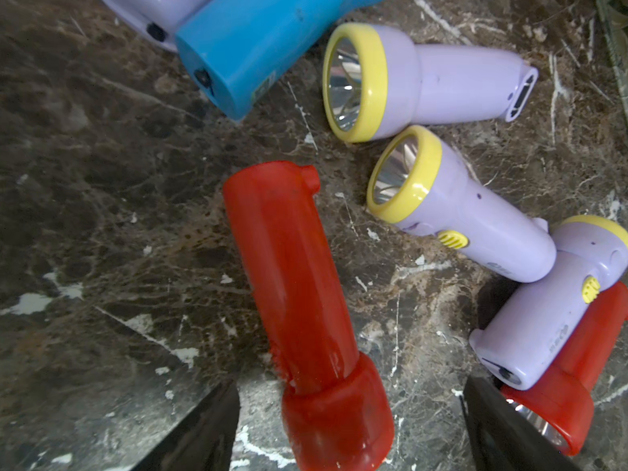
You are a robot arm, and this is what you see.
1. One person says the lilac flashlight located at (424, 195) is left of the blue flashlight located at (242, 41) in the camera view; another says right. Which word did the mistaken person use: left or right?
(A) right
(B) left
B
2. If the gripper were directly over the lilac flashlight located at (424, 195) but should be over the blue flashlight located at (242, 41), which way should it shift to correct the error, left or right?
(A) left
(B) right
A
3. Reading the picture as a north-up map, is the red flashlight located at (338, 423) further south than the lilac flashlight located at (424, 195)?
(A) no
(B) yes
B
